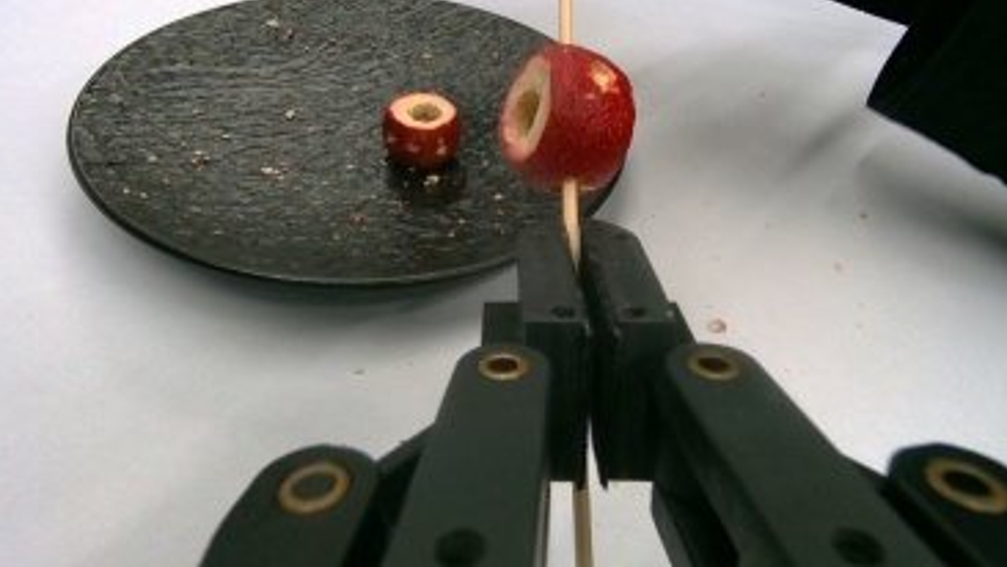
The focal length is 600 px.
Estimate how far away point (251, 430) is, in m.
0.158
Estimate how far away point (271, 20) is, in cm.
28.7
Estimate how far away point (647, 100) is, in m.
0.318
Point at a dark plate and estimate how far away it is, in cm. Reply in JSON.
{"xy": [229, 161], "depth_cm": 21.8}
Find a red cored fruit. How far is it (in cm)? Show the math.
Location: (565, 119)
Endpoints: (549, 188), (587, 50)
Span in pixels = √((587 - 549)² + (188 - 50)²) = 143 px
Physical span ≈ 2.9 cm
Depth = focal length × physical span / span in pixels = 600 × 2.9 / 143 = 12.2 cm
